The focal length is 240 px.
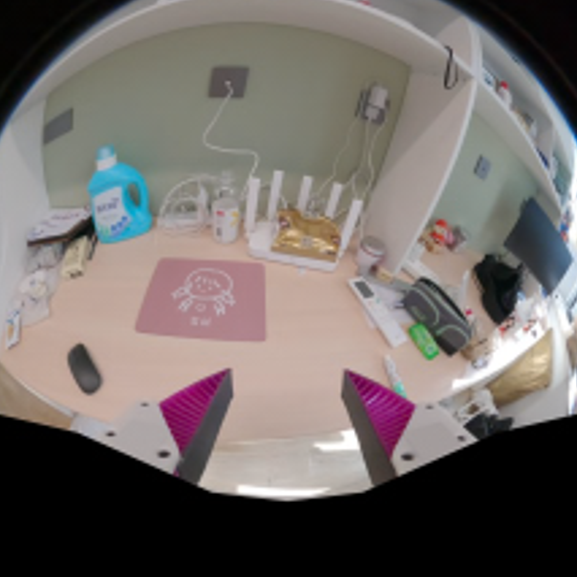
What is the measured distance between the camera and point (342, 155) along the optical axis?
578 mm

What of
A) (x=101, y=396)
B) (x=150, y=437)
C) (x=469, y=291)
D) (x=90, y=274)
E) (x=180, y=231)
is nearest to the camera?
(x=150, y=437)

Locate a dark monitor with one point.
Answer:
(535, 247)

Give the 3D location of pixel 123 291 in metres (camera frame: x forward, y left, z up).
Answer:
(0.435, 0.368, -0.007)

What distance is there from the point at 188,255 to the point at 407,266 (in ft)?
2.017

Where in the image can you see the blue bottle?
(115, 196)

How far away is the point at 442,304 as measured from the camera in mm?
449

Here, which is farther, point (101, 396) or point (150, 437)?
point (101, 396)

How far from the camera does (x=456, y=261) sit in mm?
805

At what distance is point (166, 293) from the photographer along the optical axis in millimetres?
455

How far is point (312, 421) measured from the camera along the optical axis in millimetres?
343

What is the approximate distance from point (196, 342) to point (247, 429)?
0.180 metres

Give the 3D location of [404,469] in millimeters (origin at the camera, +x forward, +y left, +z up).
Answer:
(53, -39, -61)

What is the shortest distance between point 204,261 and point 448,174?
0.595 m

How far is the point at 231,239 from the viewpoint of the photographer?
58.4cm

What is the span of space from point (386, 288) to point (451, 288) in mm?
254

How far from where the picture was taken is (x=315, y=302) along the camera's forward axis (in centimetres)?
51.7

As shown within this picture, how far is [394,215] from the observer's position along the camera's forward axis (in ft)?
1.888

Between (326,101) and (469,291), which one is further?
(469,291)
